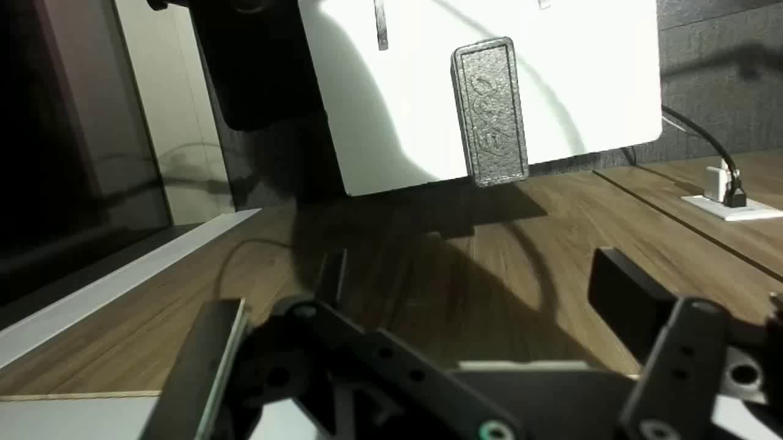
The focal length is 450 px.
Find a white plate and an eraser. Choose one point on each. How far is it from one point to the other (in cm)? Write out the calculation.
White plate: pixel (392, 115), depth ≈ 43.5 cm
Eraser: pixel (490, 113), depth ≈ 41.8 cm
Offset in the image plane ≈ 9.2 cm
Depth offset = 43.5 − 41.8 = 1.7 cm
Total distance = √(offset in the image plane² + depth offset²) = √(9.2² + 1.7²) = 9.4 cm
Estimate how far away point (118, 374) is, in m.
0.516
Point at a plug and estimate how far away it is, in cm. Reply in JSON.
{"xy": [736, 198], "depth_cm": 69.8}
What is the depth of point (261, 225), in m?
1.127
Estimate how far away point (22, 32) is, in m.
1.031
